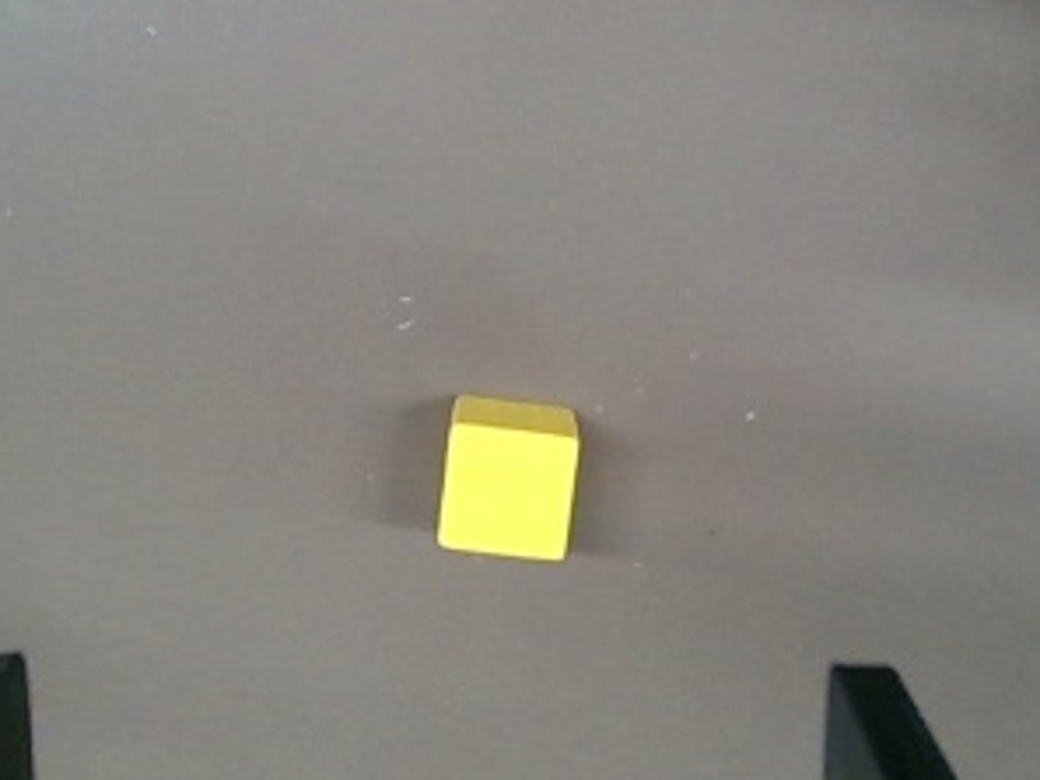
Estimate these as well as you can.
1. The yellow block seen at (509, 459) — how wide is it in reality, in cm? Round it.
5 centimeters.
